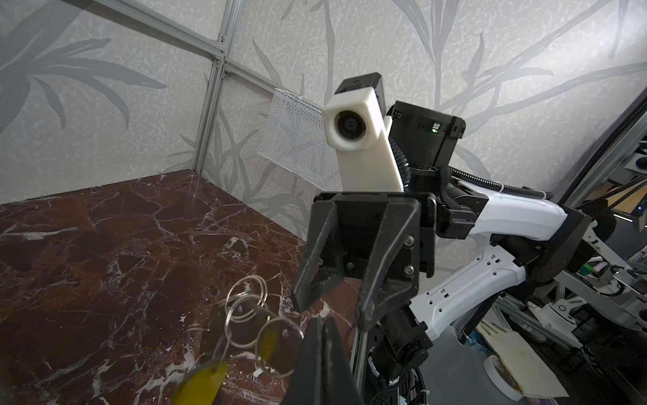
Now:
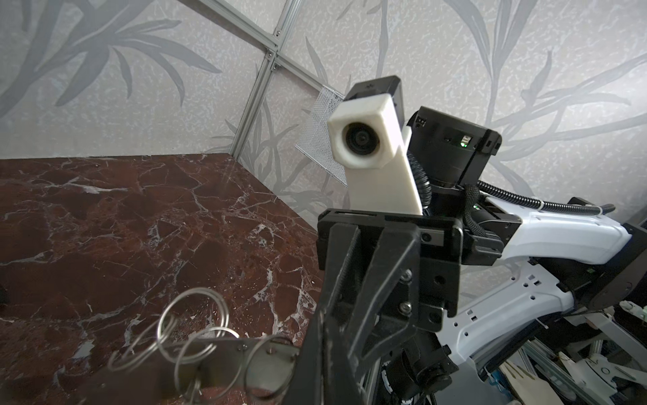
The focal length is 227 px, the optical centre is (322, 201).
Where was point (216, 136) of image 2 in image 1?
[174, 153]
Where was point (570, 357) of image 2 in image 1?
[537, 304]
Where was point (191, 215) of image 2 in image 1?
[155, 242]
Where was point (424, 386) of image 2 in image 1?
[404, 363]
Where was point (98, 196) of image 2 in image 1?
[43, 242]
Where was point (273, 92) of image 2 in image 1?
[227, 100]
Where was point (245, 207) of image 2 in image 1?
[214, 223]
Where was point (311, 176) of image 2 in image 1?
[279, 179]
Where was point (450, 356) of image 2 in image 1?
[426, 332]
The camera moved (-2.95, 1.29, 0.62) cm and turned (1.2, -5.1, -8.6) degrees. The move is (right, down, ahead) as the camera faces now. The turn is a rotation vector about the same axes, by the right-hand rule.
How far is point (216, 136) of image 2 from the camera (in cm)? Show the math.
Same point in image 1: (174, 153)
Lens distortion: small
Corrected for the turn = (174, 153) rotated by (-1.2, 5.1, 8.6) degrees = (210, 141)
Disparity in x = 210 − 216 = -6 px, too small to triangulate
Estimated depth ≈ 78.7 cm
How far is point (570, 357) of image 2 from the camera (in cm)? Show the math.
Same point in image 1: (537, 304)
Lens distortion: small, but non-square pixels can throw off triangulation
Estimated depth ≈ 96.4 cm
